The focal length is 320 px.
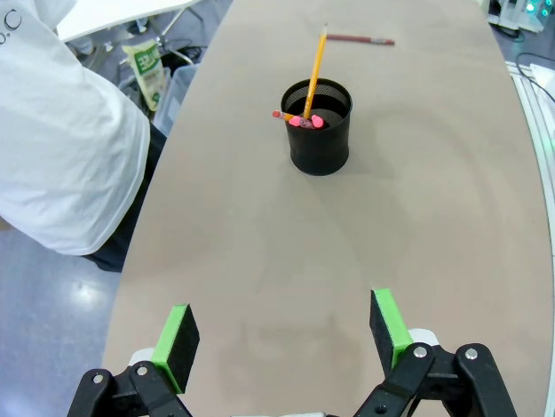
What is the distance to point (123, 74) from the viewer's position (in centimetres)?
202.8

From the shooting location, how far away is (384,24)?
0.55 meters

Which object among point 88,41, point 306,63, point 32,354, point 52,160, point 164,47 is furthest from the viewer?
point 88,41

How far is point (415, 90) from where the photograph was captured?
47.0cm

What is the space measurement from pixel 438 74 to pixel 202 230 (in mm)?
464

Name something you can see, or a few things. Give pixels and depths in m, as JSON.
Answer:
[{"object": "table", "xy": [281, 332], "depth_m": 0.356}]

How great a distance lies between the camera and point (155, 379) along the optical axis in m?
0.09

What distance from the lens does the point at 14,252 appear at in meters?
1.64

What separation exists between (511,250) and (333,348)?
0.880 ft

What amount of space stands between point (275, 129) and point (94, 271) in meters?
1.46

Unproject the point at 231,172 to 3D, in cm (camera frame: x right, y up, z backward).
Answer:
(-6.6, 5.1, -45.4)

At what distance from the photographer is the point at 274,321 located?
0.36 meters

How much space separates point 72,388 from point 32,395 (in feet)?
1.28

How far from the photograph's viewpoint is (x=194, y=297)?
0.39m

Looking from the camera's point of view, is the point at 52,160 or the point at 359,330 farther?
the point at 52,160

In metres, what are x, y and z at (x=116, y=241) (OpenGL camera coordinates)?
(-0.337, -0.067, -0.617)

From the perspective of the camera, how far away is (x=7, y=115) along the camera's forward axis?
1.104 feet

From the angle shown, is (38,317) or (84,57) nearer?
(38,317)
